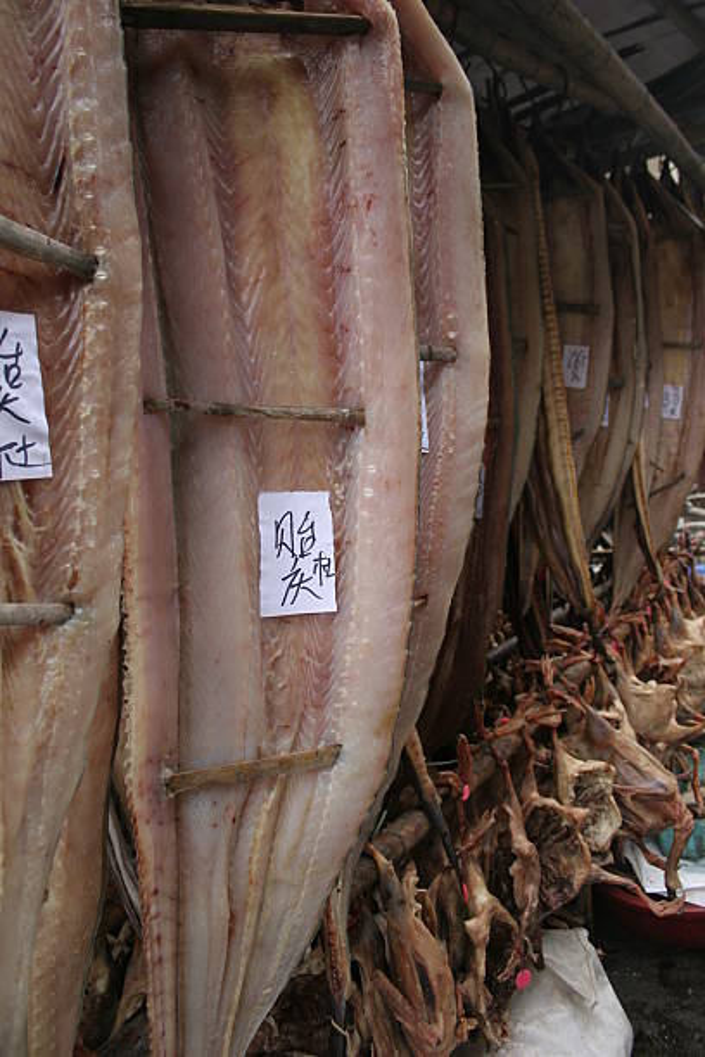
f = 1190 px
Measure the bamboo stick at pixel 258,411 for me, longest side.
1) 0.5 ft 2) 1.0 ft
-> 2
Estimate how far from the lens the bamboo stick at pixel 258,411 is.
1) 5.1 ft 2) 8.2 ft 3) 3.1 ft
-> 1
